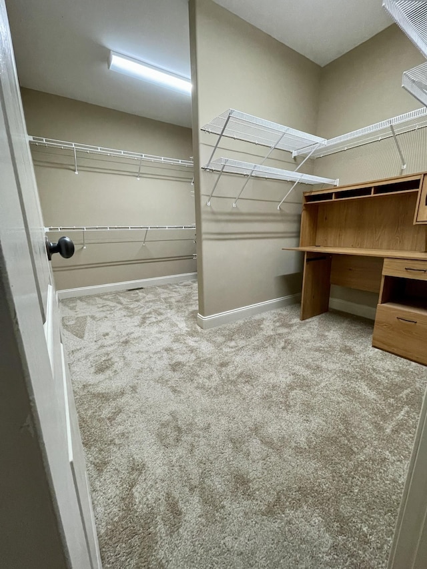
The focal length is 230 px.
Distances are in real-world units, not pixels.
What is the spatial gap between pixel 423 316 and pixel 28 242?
6.69ft

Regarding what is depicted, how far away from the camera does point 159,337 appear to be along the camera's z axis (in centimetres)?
198

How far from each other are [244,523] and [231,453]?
0.23 m

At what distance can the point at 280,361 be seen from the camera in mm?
1595

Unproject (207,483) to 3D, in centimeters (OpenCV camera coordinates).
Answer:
(-2, 75, 85)

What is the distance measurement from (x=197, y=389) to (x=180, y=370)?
0.73 ft

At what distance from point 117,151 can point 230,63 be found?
5.69 feet

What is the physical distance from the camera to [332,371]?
1480 millimetres

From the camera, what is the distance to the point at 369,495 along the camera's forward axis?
0.81m

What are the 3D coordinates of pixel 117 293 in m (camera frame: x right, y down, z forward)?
(-1.39, 0.13, 3.27)

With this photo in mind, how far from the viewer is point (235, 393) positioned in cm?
130

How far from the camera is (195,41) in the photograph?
1683mm

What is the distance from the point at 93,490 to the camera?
82 centimetres

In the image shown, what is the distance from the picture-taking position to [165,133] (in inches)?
133

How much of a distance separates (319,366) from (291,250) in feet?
4.03

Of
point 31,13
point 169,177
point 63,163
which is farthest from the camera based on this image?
point 169,177

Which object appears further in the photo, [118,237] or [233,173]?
[118,237]

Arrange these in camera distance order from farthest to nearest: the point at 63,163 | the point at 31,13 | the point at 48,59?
the point at 63,163 > the point at 48,59 > the point at 31,13

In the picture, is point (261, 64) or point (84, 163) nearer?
point (261, 64)

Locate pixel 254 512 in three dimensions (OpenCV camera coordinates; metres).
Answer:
(0.14, 0.77, 0.76)

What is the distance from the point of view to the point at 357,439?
1.01 m

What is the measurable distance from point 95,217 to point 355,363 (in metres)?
3.35
